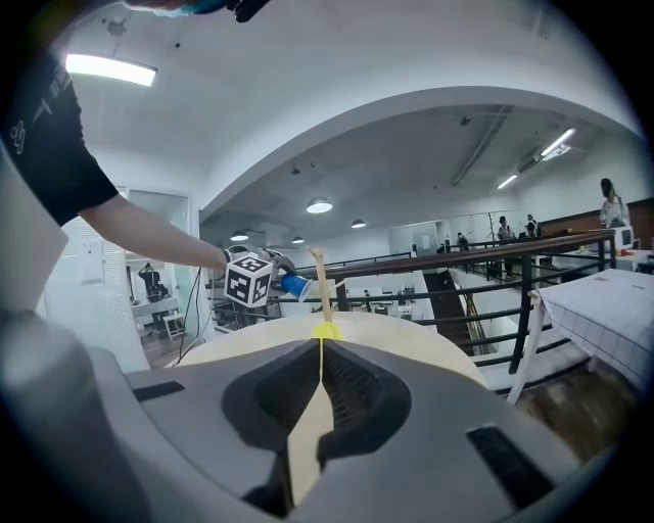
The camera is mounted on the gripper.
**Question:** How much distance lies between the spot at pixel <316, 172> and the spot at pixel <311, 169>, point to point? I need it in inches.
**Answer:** 7.7

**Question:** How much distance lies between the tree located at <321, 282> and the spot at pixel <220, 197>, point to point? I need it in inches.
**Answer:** 81.0

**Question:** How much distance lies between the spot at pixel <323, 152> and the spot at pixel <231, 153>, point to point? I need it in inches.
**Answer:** 72.4

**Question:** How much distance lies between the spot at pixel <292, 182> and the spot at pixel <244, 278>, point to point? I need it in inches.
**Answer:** 155.0

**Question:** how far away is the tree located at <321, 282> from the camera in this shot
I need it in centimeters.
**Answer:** 41.3

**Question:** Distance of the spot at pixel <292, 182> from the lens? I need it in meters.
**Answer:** 3.544

